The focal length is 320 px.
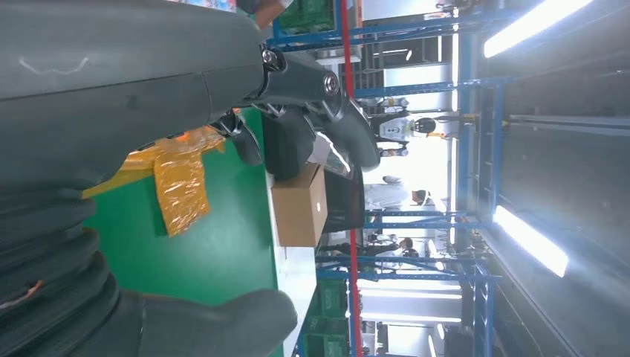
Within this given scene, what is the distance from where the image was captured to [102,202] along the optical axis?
0.382m
